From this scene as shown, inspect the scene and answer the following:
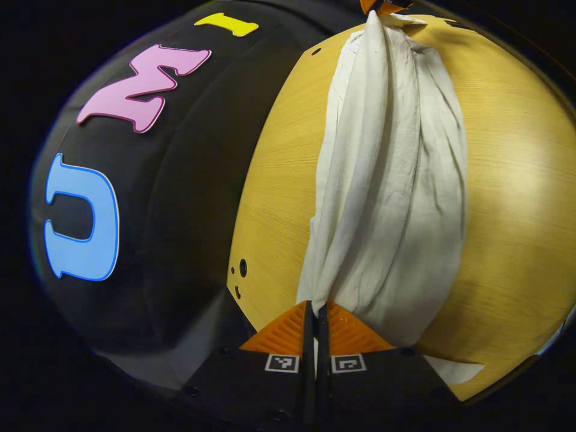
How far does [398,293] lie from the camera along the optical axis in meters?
0.132

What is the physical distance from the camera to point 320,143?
302mm

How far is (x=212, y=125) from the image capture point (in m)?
0.456

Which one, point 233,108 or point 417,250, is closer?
point 417,250

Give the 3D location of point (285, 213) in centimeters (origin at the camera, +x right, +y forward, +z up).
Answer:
(-0.4, 34.6, 0.4)

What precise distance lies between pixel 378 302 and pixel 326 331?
7.7cm

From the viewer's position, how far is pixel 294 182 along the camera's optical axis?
1.128 ft

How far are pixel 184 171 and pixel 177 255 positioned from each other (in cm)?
25.8

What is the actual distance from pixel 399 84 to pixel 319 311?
0.255 meters

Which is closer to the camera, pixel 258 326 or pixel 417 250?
pixel 417 250

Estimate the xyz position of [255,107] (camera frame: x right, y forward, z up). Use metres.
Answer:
(-0.120, 0.535, 0.401)

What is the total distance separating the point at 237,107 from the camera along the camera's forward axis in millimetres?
483

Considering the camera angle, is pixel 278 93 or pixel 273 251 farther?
pixel 278 93

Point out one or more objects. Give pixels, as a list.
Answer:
- wooden table (521, 198)

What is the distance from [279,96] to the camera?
559 millimetres

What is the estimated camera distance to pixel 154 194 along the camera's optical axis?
404mm

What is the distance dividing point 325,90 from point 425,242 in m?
0.399

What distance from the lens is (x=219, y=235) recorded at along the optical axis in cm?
55.7
